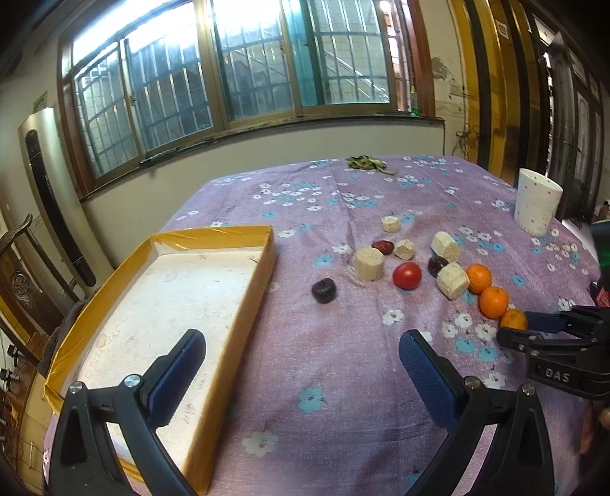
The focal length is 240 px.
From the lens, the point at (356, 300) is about 23.6 cm away.
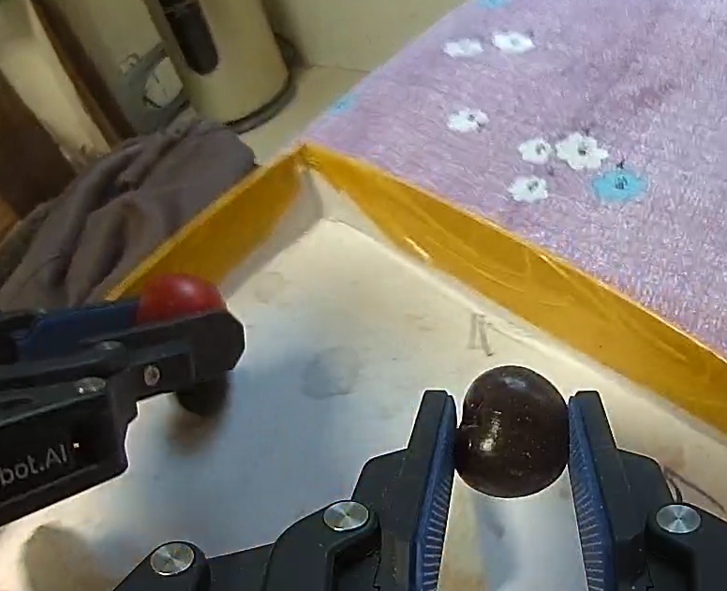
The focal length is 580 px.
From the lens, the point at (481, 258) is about 20.0 cm away.
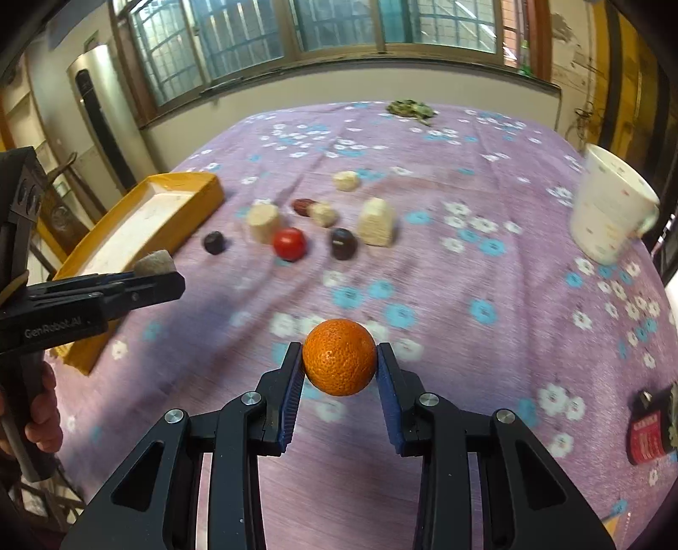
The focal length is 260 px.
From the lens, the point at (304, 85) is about 104.5 cm away.
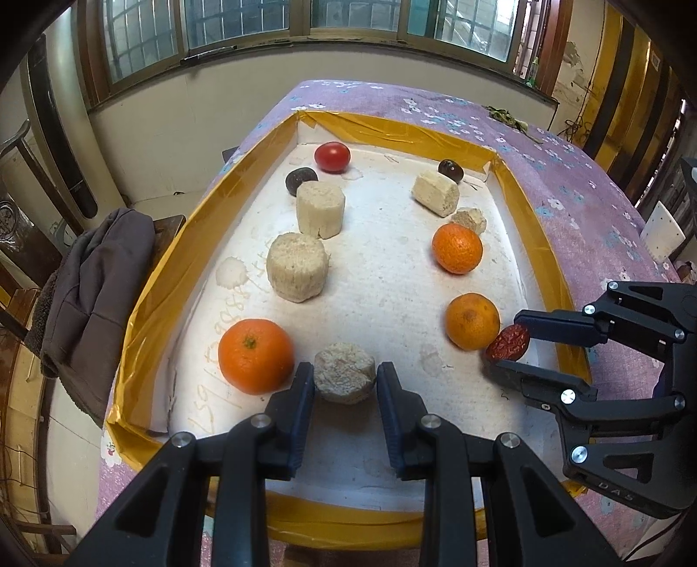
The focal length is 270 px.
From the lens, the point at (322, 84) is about 46.2 cm away.
